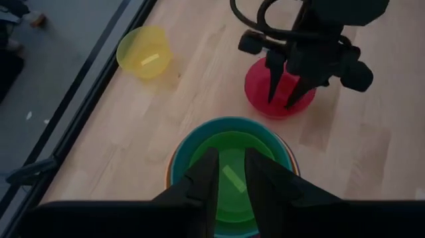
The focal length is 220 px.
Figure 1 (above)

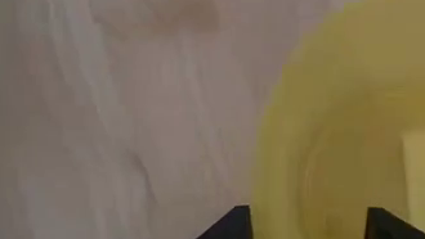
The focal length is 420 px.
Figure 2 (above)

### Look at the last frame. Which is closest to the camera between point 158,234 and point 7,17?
Point 158,234.

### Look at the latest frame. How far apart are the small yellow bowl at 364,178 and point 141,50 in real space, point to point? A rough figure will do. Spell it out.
Nine centimetres.

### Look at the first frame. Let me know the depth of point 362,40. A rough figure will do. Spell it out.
Forty-one centimetres.

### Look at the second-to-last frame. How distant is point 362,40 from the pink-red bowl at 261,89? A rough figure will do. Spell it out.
Twenty-two centimetres.

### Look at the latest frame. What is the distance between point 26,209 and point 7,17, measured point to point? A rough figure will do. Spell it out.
Seven centimetres.

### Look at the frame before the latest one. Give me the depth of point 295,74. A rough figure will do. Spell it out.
Twenty-six centimetres.

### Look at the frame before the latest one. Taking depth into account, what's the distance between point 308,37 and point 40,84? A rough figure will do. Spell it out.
One hundred ninety-seven centimetres.

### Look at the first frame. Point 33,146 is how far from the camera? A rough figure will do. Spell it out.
One hundred forty-one centimetres.

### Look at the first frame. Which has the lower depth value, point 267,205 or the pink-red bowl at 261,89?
Point 267,205.

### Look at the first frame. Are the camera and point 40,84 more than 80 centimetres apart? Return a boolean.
True

